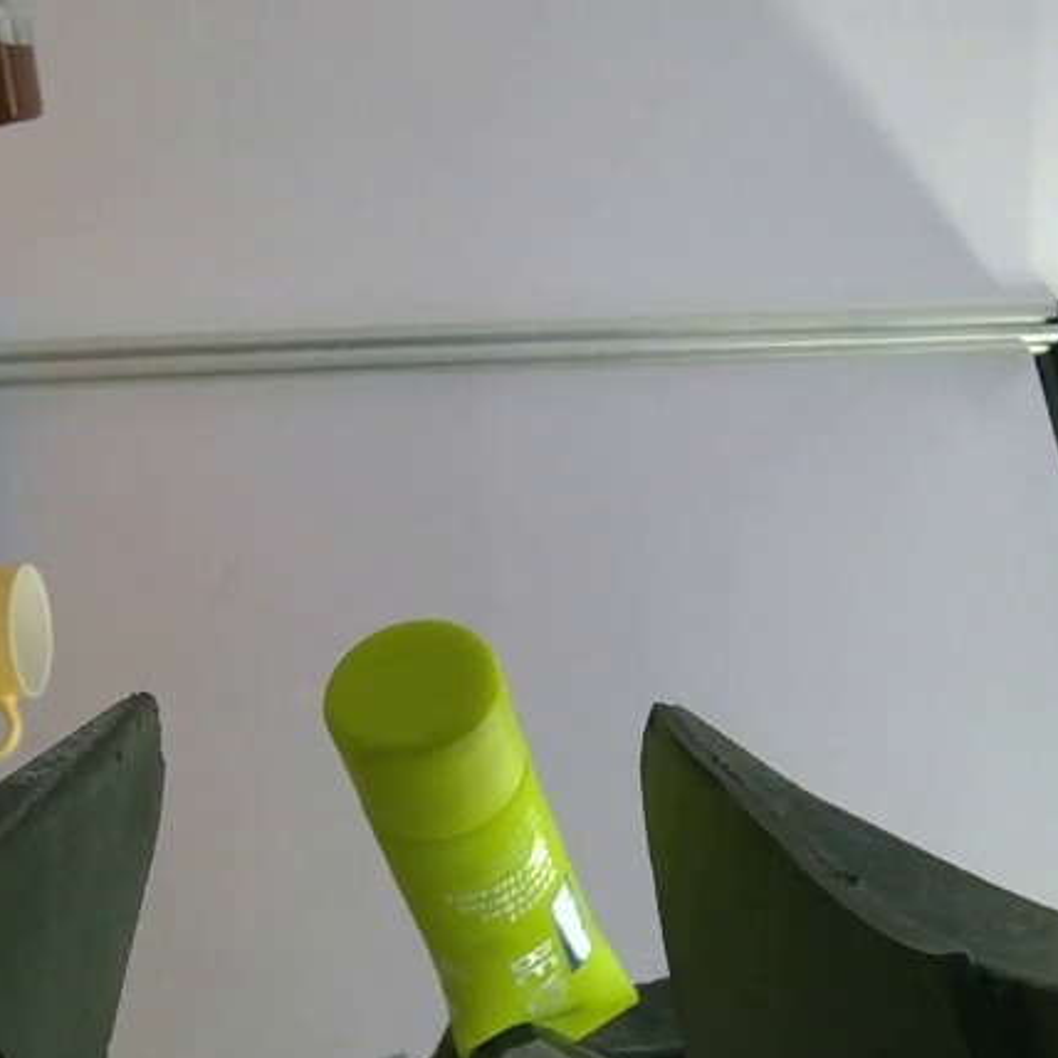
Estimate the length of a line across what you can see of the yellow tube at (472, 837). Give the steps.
Real size ≈ 2.9 cm
Edges: (391, 871), (547, 807)
Size in pixels = √((547 - 391)² + (871 - 807)²) = 169 px
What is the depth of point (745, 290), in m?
0.902
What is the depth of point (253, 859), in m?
0.822
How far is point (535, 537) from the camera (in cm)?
89.6
